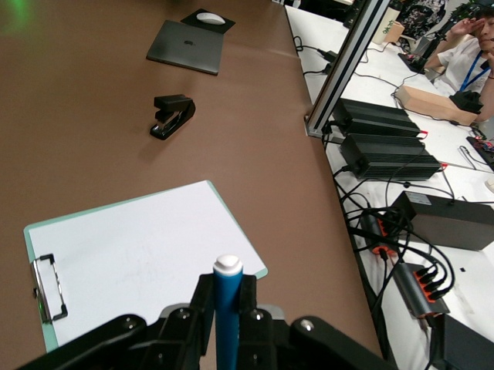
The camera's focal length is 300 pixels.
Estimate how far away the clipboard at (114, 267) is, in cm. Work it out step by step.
True size: about 30.6 cm
Endpoints: (36, 288), (243, 233)
Size in the image = sqrt((243 - 36)^2 + (288 - 233)^2) = 214 px
Depth = focal length * true size / size in the image = 300 * 30.6 / 214 = 42.9 cm
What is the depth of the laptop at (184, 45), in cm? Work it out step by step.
True size: about 21.2 cm
Endpoints: (155, 39), (221, 54)
Size in the image = sqrt((221 - 155)^2 + (54 - 39)^2) = 68 px
Depth = focal length * true size / size in the image = 300 * 21.2 / 68 = 93.5 cm
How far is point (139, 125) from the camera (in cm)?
65.6
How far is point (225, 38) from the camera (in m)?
1.11
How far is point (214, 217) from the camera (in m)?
0.54
